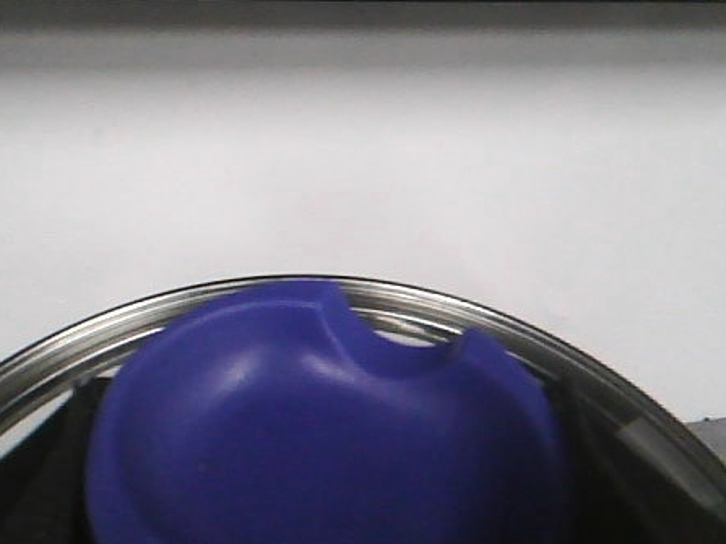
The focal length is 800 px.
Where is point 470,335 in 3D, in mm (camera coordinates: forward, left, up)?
(109, -14, -8)

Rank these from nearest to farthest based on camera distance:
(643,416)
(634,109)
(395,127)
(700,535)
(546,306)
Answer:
(700,535)
(643,416)
(395,127)
(634,109)
(546,306)

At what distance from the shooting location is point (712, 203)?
0.48 m

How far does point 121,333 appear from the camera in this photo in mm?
178

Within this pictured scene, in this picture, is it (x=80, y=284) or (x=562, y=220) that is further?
(x=562, y=220)

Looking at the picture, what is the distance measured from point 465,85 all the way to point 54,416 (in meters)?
0.34

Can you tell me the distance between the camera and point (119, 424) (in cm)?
9.5

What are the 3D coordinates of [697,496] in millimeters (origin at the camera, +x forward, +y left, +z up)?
(198, -78, -52)

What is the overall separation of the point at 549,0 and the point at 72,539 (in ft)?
1.00

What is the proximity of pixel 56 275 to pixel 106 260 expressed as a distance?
0.082ft

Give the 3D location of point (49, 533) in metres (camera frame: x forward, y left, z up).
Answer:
(0.084, 0.032, -0.027)

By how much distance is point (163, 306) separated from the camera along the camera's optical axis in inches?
7.17

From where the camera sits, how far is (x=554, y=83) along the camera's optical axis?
41.8 centimetres

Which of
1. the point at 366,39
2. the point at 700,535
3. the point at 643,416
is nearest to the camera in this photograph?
the point at 700,535

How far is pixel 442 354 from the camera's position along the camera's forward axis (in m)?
0.11

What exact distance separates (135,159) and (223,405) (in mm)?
298

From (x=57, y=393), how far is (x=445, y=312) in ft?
0.31

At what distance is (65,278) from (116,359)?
0.24 meters

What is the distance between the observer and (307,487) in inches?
3.91

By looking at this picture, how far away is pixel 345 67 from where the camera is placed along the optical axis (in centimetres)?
38.4

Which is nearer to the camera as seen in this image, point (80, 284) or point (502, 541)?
point (502, 541)

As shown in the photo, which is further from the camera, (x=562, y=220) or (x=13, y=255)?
(x=562, y=220)

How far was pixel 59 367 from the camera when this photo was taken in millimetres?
173
